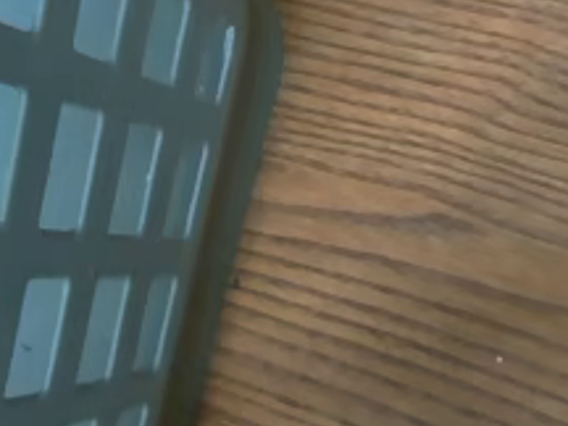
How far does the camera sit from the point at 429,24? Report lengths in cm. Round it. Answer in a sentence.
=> The range from the camera to the point at 429,24 is 26 cm.
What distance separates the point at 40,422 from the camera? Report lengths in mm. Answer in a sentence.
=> The point at 40,422 has a depth from the camera of 200 mm.
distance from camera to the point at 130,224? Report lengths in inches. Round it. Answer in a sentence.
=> The point at 130,224 is at a depth of 8 in.
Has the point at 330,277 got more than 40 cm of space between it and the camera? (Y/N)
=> N
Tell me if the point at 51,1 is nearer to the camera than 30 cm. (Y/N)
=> Y
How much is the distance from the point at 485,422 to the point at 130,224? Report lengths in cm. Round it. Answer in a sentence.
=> The point at 485,422 and the point at 130,224 are 11 cm apart.
